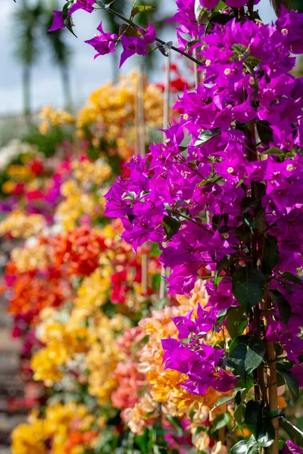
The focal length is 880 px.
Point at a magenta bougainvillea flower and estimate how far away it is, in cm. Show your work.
Pixel: (137, 43)
Edge pixels: (119, 66), (154, 30)
Size in pixels = √((154 − 119)² + (66 − 30)²) = 50 px
Actual size ≈ 6.8 cm
Distance from the camera = focal length × actual size / size in pixels = 880 × 6.8 / 50 = 119.7 cm
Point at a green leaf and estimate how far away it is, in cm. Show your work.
Pixel: (248, 287)
Edge pixels: (245, 266), (249, 309)
Size in pixels = √((249 − 245)² + (309 − 266)²) = 43 px
Actual size ≈ 5.6 cm
Distance from the camera = focal length × actual size / size in pixels = 880 × 5.6 / 43 = 114.6 cm
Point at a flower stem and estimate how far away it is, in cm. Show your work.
Pixel: (157, 38)
Edge pixels: (107, 8), (202, 65)
Size in pixels = √((202 − 107)² + (65 − 8)²) = 111 px
Actual size ≈ 14.9 cm
Distance from the camera = focal length × actual size / size in pixels = 880 × 14.9 / 111 = 118.1 cm
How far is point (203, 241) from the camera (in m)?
1.18
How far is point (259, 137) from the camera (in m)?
1.17
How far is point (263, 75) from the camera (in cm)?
113.3
